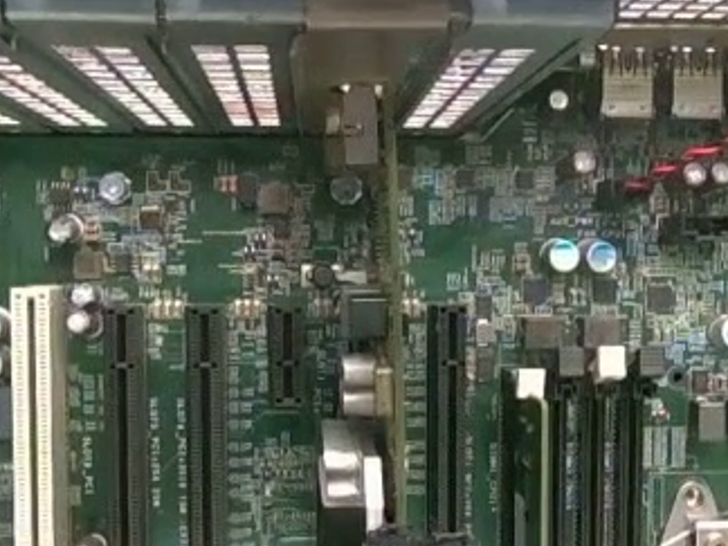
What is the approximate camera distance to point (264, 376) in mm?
227

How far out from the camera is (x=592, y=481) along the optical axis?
0.23m

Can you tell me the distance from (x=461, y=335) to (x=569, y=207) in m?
0.04

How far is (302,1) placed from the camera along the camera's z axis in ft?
0.39

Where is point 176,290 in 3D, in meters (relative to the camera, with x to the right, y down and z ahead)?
(-0.048, 0.005, 0.226)

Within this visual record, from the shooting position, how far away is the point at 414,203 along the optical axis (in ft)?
0.75

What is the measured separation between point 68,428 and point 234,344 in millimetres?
47

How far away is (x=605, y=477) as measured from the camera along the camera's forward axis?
0.756ft

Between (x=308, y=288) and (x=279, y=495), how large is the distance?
5.4 centimetres

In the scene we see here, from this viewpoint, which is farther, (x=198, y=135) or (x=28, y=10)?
(x=198, y=135)

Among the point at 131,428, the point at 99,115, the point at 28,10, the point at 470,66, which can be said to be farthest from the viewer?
the point at 131,428

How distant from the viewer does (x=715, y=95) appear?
218 mm

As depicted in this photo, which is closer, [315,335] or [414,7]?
[414,7]

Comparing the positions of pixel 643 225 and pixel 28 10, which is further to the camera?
pixel 643 225

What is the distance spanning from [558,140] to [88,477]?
0.15m

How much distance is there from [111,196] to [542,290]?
0.11m

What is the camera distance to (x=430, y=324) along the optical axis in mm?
226

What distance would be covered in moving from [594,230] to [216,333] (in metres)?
0.10

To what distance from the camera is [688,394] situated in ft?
0.77

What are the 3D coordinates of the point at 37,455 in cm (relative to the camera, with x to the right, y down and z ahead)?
(-8.0, 4.4, 21.4)

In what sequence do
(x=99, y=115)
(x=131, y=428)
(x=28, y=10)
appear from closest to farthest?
(x=28, y=10)
(x=99, y=115)
(x=131, y=428)

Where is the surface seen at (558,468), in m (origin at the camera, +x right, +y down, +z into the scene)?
(0.050, 0.051, 0.229)

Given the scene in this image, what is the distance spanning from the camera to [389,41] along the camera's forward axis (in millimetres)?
128
